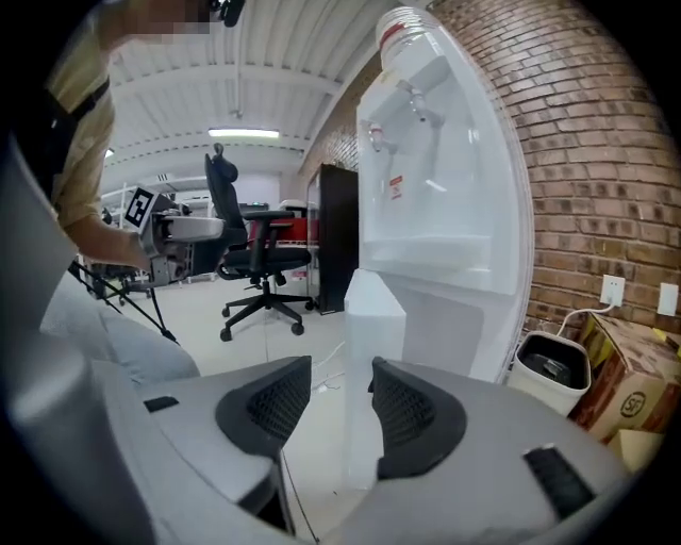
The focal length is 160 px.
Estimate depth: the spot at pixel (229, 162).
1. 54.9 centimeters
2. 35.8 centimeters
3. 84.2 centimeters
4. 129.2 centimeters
3.
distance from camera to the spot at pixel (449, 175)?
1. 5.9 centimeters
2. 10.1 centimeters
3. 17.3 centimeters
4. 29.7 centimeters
3.
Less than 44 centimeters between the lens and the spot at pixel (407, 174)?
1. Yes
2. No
1.
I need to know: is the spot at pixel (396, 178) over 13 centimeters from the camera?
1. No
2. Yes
2.
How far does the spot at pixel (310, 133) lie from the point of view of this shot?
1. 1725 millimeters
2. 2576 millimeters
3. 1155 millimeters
2.
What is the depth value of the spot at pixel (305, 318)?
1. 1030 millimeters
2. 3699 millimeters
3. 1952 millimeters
1.
